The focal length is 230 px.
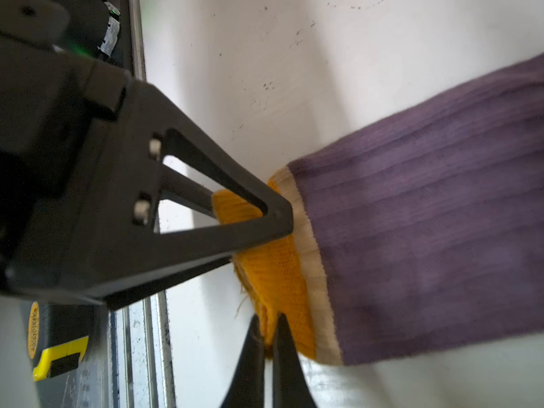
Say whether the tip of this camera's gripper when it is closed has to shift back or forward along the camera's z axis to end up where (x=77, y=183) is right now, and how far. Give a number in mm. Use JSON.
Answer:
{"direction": "back", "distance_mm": 37}

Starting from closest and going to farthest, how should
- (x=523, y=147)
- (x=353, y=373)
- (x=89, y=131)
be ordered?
(x=89, y=131)
(x=523, y=147)
(x=353, y=373)

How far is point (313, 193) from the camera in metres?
0.12

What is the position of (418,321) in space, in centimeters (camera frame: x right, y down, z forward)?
(5.9, 4.4, 9.5)

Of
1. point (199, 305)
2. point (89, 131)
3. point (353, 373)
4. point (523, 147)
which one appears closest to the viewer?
point (89, 131)

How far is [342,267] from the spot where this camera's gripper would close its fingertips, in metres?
0.04

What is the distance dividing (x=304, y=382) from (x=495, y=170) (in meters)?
0.10

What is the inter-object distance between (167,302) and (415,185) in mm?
174

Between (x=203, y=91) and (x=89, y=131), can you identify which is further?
(x=203, y=91)

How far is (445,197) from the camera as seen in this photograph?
95mm

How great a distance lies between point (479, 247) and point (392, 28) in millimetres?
100

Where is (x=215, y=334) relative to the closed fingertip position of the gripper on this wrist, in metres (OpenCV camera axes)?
(-0.032, 0.029, 0.050)

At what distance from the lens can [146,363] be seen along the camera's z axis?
171 mm

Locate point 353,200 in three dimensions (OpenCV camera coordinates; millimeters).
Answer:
(39, -2, 111)

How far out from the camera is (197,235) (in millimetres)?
77

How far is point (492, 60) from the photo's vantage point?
92 millimetres

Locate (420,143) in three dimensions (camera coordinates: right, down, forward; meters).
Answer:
(0.064, -0.025, 0.101)

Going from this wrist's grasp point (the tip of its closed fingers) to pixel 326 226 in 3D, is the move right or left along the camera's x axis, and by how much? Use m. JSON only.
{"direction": "right", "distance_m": 0.031}

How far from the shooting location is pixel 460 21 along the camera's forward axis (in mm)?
99

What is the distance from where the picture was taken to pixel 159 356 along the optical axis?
16.6cm

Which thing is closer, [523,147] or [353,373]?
[523,147]

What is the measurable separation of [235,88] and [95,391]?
0.26 m

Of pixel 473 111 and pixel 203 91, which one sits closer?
pixel 473 111

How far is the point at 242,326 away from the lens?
0.448 feet

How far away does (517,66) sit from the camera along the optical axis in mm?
88

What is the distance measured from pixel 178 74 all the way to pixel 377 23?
15.5 centimetres

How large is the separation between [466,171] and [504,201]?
0.050 feet
